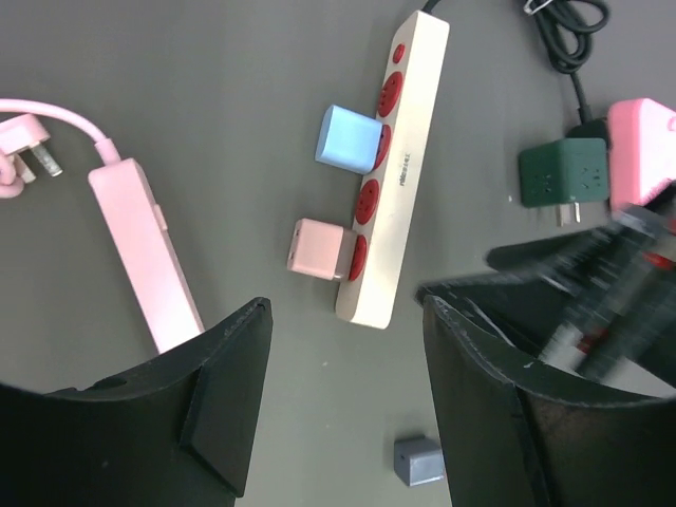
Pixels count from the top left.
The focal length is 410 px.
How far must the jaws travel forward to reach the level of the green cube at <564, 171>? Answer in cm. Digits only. 21.0
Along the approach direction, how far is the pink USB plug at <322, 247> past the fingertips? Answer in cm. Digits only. 12.0
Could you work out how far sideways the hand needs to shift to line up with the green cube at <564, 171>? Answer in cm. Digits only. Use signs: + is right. 19.3
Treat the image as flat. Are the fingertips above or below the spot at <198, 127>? below
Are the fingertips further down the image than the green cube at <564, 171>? yes
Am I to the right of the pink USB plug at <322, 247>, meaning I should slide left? yes
